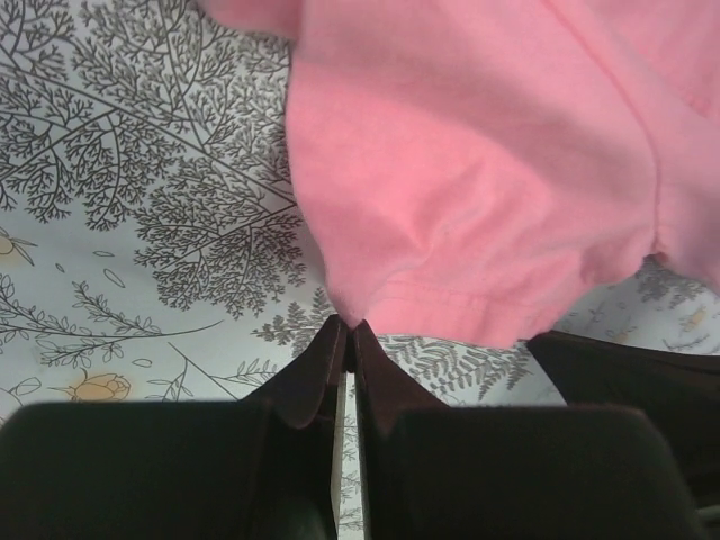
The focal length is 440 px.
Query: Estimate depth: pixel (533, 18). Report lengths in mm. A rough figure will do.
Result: 134
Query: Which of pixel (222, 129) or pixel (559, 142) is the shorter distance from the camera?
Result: pixel (222, 129)
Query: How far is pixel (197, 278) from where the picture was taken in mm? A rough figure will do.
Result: 160
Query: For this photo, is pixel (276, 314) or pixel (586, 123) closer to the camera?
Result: pixel (586, 123)
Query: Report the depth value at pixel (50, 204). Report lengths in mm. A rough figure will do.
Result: 133
